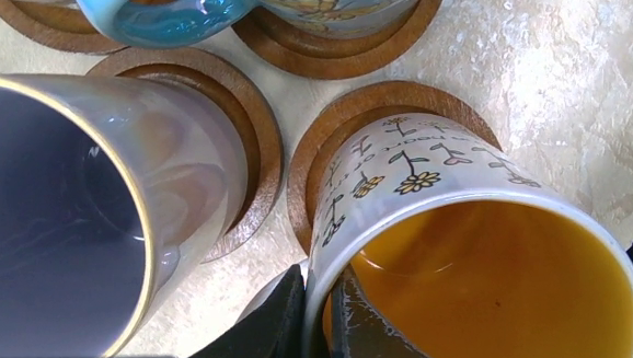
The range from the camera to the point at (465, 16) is 22.1 centimeters.
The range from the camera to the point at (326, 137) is 22.7 centimeters.
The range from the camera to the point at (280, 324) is 9.3 centimeters.
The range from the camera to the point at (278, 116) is 23.8 centimeters.
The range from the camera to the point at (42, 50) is 24.0 centimeters.
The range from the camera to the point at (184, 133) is 16.4 centimeters.
